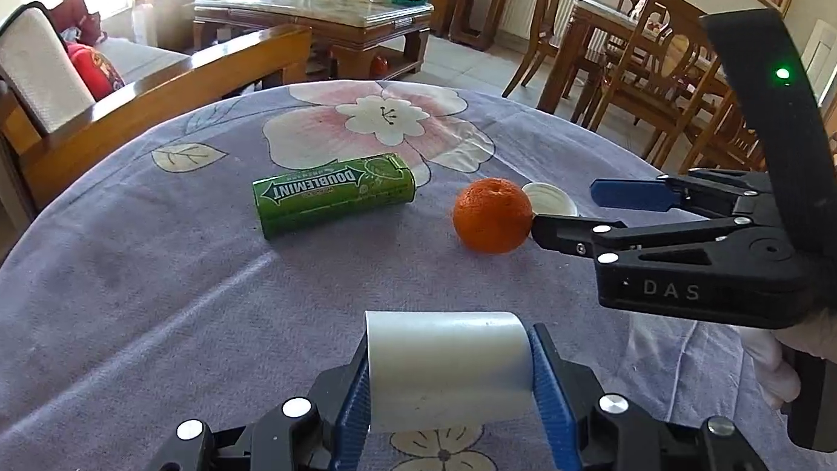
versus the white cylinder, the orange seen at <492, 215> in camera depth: farther
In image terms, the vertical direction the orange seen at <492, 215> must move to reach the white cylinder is down.
